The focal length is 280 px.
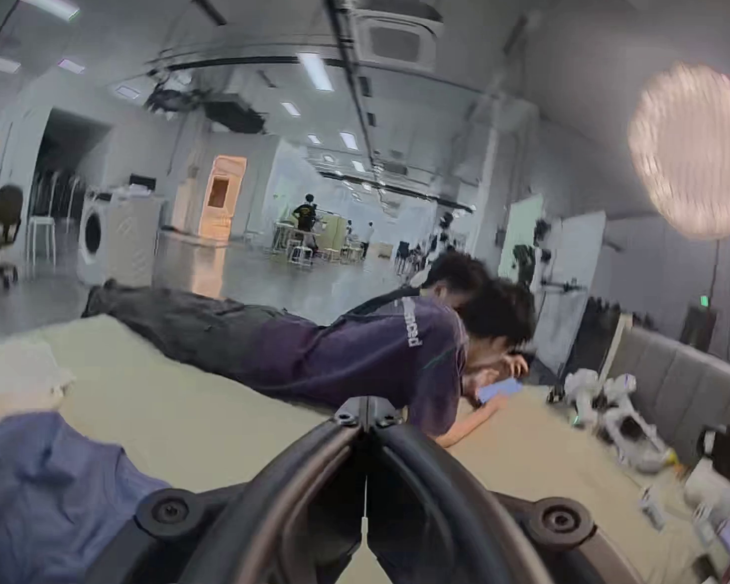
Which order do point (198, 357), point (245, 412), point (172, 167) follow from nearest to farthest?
1. point (245, 412)
2. point (198, 357)
3. point (172, 167)

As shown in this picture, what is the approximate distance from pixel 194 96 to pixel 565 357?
330.98 inches

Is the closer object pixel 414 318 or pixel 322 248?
pixel 414 318

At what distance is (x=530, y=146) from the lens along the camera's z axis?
4.202 meters

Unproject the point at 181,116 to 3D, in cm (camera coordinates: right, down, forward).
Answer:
(-465.1, -434.5, 517.8)

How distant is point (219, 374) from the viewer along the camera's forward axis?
614 millimetres

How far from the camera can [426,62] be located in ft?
8.570

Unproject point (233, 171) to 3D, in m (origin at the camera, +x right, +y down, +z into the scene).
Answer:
(-3.289, -2.970, 6.128)

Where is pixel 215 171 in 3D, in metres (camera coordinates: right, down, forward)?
(-3.844, -3.048, 6.155)

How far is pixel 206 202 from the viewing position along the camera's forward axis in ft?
20.689

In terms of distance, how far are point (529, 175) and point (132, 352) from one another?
18.771ft

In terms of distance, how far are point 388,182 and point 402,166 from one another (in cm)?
54.9

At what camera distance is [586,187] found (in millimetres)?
4120

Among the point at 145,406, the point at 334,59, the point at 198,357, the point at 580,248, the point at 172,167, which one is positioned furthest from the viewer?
the point at 172,167

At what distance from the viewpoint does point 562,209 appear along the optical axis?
170.03 inches

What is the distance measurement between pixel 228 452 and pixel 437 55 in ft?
12.331

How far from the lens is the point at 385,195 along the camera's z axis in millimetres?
6763

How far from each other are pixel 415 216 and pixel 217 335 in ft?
21.662

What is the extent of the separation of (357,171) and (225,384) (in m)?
6.921

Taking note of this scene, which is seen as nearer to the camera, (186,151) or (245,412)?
(245,412)

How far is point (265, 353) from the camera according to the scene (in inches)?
24.87

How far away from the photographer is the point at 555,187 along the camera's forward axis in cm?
427.3
